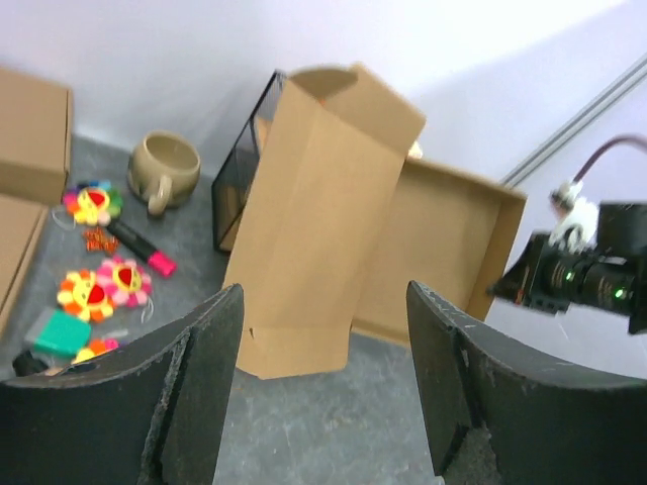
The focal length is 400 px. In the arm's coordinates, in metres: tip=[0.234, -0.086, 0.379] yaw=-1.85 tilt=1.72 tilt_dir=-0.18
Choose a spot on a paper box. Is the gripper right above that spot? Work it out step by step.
Paper box: at (324, 202)
Spot straight below the gripper: below the image
Gap right in the image: about 0.077 m
Gap up in the image: about 0.276 m
Image right, in the arm's axes = (cos(yaw), sin(yaw)) = (cos(-1.85), sin(-1.85)) = (-0.276, -0.961)
Image up, in the arm's axes = (-sin(yaw), cos(yaw)) = (0.961, -0.276)
Move = gap right * image right + gap up * image up = 0.077 * (-0.276, -0.961) + 0.276 * (0.961, -0.276) = (0.244, -0.150) m
Target = tip + move = (0.234, -0.086) + (0.244, -0.150) = (0.478, -0.236) m
Distance to move = sqrt(0.244^2 + (-0.150)^2) = 0.286 m
Lined up (within 0.02 m)? 0.286 >= 0.02, so no
